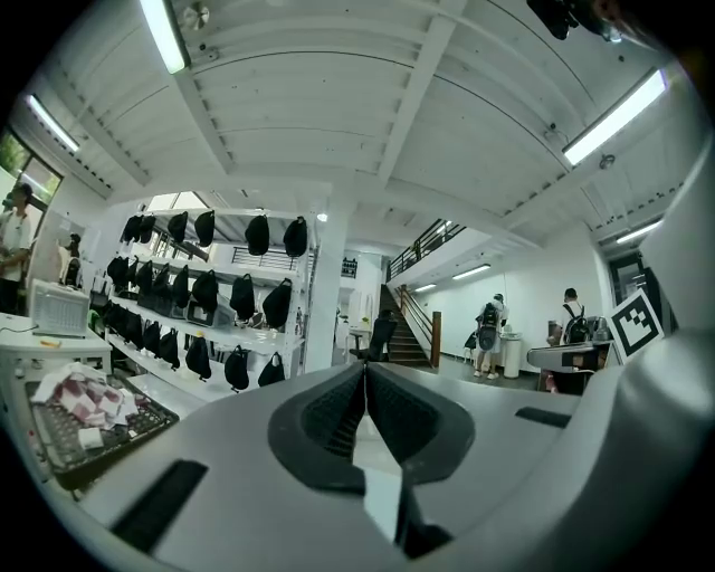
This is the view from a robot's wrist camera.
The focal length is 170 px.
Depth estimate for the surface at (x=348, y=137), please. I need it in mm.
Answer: It's roughly 1323 mm from the lens.
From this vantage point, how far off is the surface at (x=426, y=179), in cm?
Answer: About 171.5 cm from the camera.
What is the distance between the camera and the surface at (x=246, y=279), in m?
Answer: Approximately 0.860 m.
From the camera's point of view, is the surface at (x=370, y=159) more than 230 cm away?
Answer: no
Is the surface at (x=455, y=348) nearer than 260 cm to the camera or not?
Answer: no
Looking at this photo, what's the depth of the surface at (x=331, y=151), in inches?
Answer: 58.4 in from the camera.
